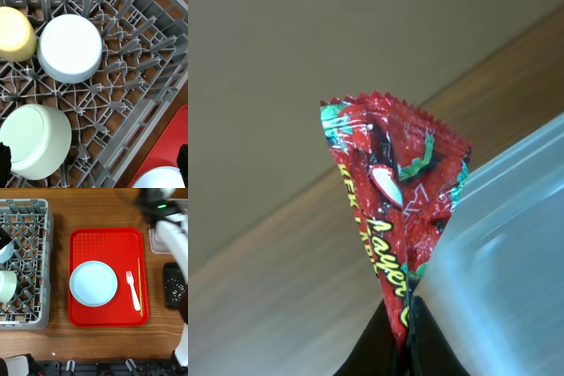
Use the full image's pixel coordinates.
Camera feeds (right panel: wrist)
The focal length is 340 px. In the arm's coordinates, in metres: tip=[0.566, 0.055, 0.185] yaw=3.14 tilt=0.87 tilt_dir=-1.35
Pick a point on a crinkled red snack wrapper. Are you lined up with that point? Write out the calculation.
Crinkled red snack wrapper: pixel (396, 188)
Going straight down, the gripper lands at: (465, 325)
Error right in the image ≈ 0.010 m (measured parallel to the ground, though from here the point appears left of the landing spot)
Error up in the image ≈ 0.021 m
Image right, in the arm's axes = (cos(yaw), sin(yaw)) = (cos(3.14), sin(3.14)) = (-1.000, 0.002)
Image up, in the arm's axes = (-sin(yaw), cos(yaw)) = (-0.002, -1.000)
Move = error right × image right + error up × image up = 0.010 × (-1.000, 0.002) + 0.021 × (-0.002, -1.000) = (-0.010, -0.021) m
Goal = tip + move = (0.566, 0.055) + (-0.010, -0.021) = (0.556, 0.034) m
Distance to move = √((-0.010)² + (-0.021)²) = 0.023 m
Lined up (within 0.02 m)? 0.023 ≥ 0.02, so no
